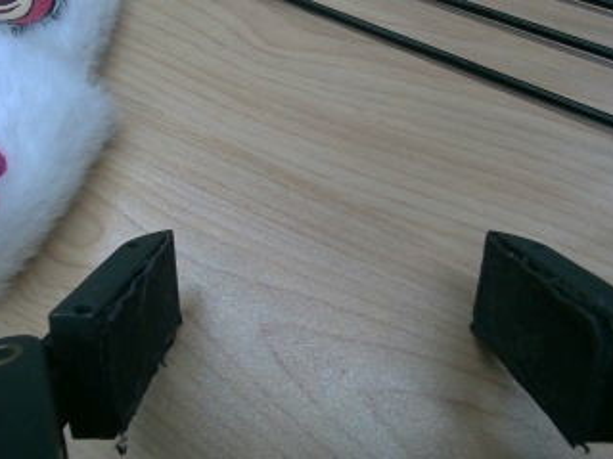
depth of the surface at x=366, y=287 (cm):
10.8
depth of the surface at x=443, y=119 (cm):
13.7
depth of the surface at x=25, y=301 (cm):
10.4
